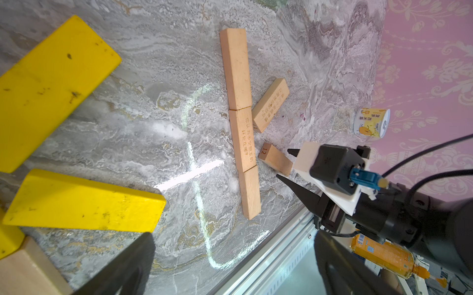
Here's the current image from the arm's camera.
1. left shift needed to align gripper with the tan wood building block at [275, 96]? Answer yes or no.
no
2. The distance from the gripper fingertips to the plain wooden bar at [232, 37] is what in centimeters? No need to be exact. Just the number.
17
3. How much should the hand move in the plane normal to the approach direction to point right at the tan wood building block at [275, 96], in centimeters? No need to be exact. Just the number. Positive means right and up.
5, 4
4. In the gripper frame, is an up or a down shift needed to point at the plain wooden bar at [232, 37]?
up
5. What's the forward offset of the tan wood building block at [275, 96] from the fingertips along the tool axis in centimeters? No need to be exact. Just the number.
16
